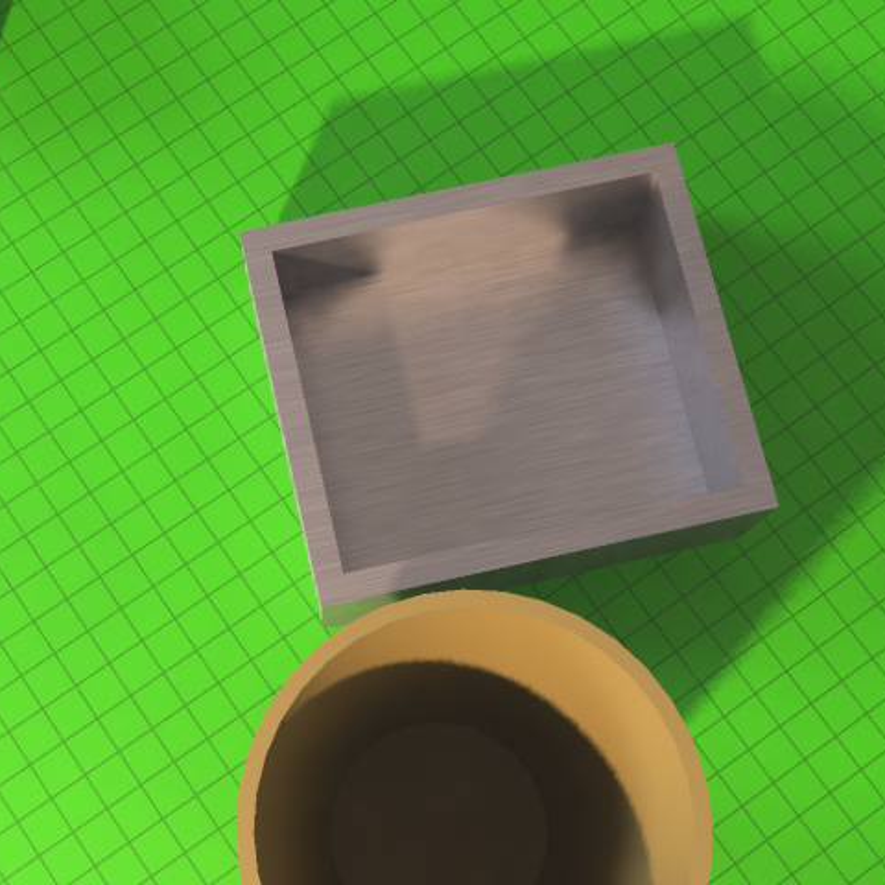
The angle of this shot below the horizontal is 76 degrees.
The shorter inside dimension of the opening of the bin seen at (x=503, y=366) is 3.0 in.
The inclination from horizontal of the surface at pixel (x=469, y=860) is 0 degrees.
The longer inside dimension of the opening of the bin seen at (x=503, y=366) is 3.6 in.
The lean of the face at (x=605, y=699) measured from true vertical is 6 degrees.
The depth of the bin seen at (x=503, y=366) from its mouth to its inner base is 1.2 in.
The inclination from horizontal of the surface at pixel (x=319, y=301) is 0 degrees.
